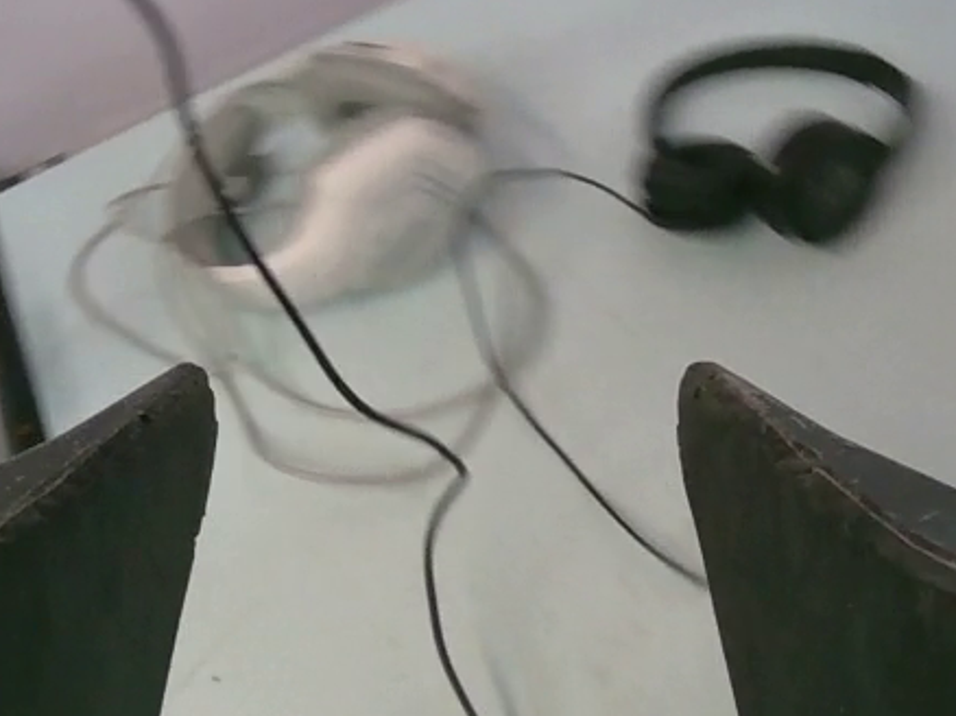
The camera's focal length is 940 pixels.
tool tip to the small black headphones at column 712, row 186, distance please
~0.394 meters
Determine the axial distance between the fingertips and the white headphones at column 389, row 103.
~0.342 meters
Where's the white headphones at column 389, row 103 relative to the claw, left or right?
left
